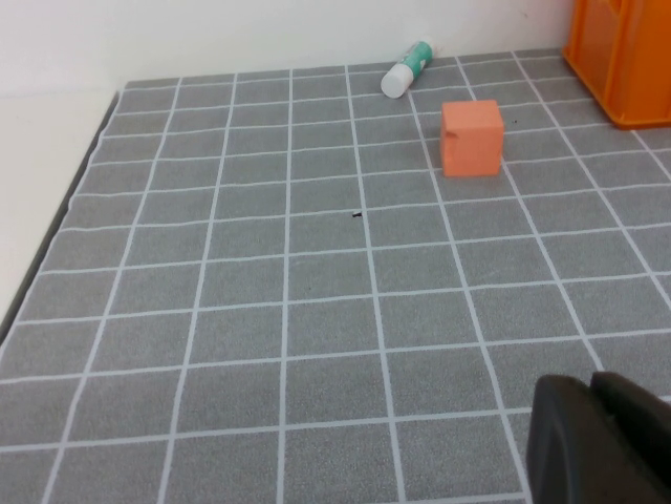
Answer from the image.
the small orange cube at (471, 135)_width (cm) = 4
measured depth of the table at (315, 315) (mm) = 340
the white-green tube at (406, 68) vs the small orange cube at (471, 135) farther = white-green tube
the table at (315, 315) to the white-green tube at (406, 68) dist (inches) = 11
